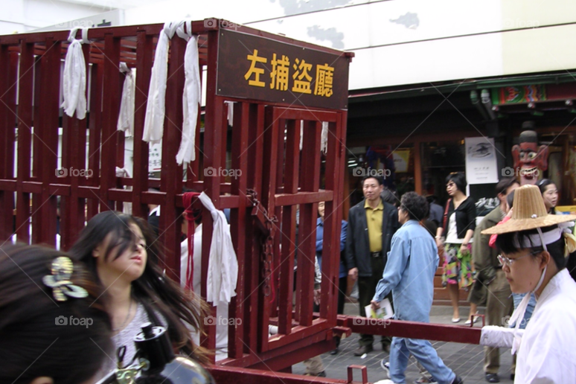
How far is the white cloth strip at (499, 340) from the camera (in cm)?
391.6
